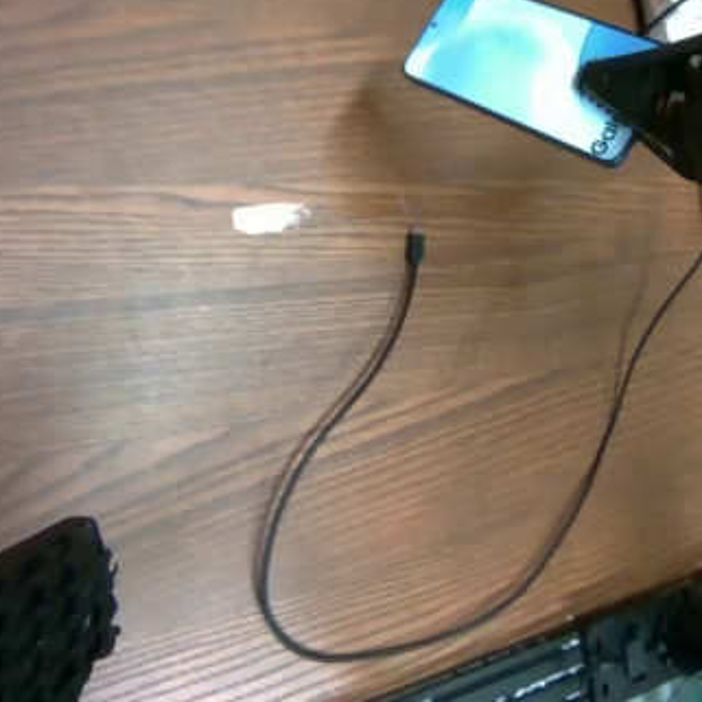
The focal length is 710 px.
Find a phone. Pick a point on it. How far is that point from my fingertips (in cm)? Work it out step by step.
Where the fingertips would meet: pixel (451, 561), depth ≈ 9.5 cm
Phone: pixel (504, 49), depth ≈ 42.7 cm
Ahead = object depth - fingertip depth = 42.7 - 9.5 = 33.2 cm
Right of the fingertips ≈ 2.8 cm
Down from the fingertips ≈ -19.1 cm
Total distance = √(ahead² + right² + down²) = √(33.2² + 2.8² + (-19.1)²) = 38.4 cm
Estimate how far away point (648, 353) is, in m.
0.651
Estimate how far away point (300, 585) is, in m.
0.482
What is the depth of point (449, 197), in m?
0.570
